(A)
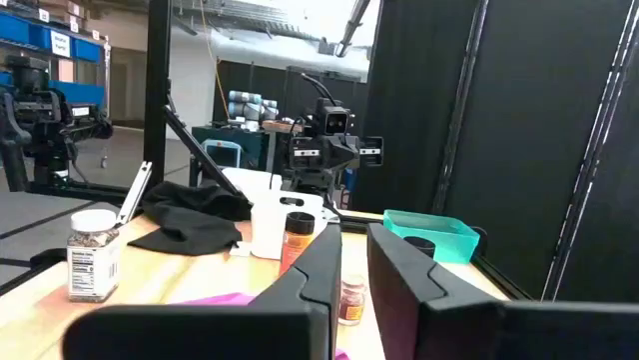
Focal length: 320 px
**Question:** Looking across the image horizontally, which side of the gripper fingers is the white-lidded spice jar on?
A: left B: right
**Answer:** A

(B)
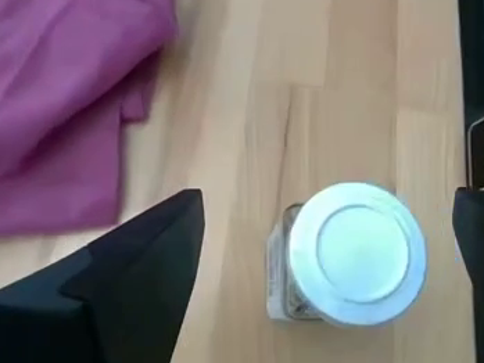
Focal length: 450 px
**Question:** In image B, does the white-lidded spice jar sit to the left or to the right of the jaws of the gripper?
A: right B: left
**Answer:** A

